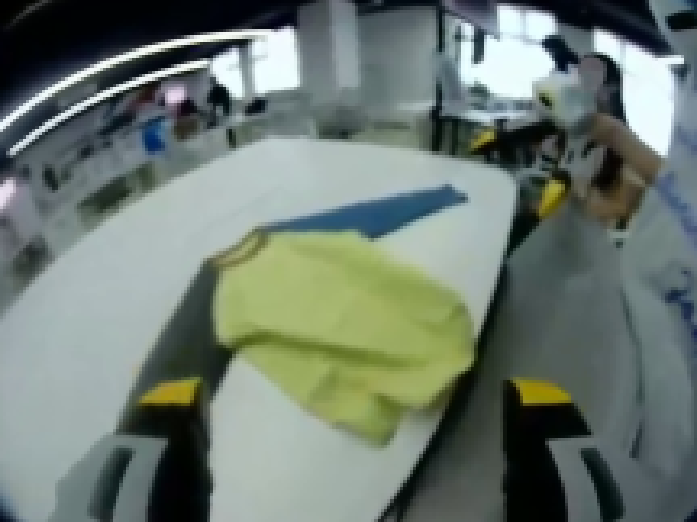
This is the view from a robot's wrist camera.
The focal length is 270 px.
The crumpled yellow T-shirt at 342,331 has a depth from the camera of 302 mm.
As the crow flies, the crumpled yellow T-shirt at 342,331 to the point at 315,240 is 206 mm.
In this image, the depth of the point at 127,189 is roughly 2320 mm.
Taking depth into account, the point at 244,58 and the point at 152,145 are 4010 mm apart.
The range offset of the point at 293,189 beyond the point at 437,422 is 459 mm.
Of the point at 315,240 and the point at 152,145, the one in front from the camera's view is the point at 315,240.
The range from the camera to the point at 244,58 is 4148 mm.
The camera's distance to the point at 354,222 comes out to 514 mm.
